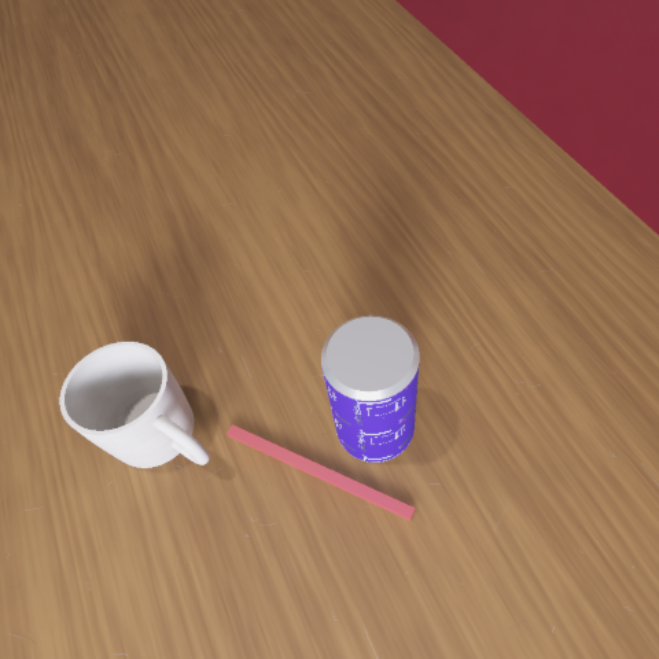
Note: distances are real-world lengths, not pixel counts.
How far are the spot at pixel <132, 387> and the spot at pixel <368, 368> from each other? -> 23.3 centimetres
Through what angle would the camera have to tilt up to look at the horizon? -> 56°
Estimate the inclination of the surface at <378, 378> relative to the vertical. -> 90°
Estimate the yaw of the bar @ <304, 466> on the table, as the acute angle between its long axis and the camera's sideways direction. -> 28°
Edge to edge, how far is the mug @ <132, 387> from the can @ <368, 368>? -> 9.7 centimetres
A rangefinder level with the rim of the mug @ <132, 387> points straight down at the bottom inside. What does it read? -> 7.4 centimetres
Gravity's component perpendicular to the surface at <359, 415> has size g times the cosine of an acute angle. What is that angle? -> 90°
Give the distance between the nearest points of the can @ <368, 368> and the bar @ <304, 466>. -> 1.8 centimetres
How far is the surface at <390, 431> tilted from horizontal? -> 90°
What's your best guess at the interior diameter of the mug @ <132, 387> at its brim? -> 7.1 centimetres
